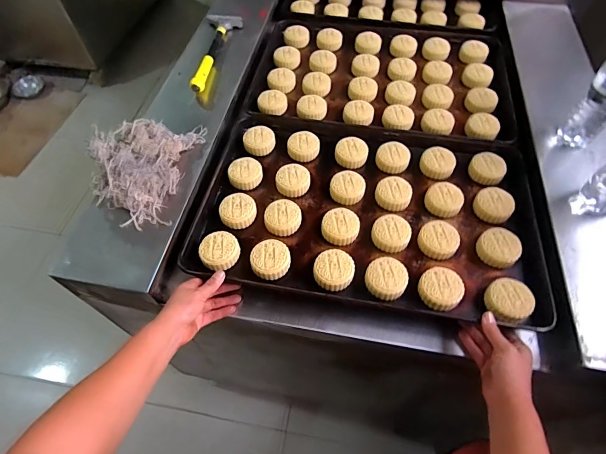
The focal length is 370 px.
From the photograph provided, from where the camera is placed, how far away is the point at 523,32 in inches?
38.43

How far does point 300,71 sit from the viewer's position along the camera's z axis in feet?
3.104

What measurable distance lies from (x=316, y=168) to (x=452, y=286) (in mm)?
348

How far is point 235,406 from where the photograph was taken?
1336 mm

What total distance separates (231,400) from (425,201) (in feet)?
3.480

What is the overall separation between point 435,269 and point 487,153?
306 mm

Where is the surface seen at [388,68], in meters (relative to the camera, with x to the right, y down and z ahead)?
(0.213, -0.395, 0.915)

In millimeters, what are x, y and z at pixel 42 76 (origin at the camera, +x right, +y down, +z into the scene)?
(-1642, -948, 2322)

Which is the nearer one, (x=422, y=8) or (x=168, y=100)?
(x=168, y=100)

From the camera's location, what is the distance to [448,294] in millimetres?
572

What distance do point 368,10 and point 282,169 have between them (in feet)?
2.093

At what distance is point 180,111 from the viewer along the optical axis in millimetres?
899

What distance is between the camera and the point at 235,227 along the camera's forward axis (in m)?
0.667

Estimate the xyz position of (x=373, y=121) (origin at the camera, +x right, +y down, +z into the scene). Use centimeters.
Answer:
(16.1, -24.2, 83.9)

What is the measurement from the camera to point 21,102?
2.256 meters

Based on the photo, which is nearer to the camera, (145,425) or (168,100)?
(168,100)

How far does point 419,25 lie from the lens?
1015mm

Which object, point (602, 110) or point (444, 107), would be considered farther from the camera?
point (444, 107)

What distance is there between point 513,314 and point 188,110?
2.652ft

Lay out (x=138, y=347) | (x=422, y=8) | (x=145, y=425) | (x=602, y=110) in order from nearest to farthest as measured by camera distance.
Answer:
(x=138, y=347) < (x=602, y=110) < (x=422, y=8) < (x=145, y=425)

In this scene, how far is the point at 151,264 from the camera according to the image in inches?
24.57

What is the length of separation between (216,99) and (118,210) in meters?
0.336

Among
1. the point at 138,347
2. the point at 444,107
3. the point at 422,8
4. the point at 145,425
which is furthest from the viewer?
the point at 145,425
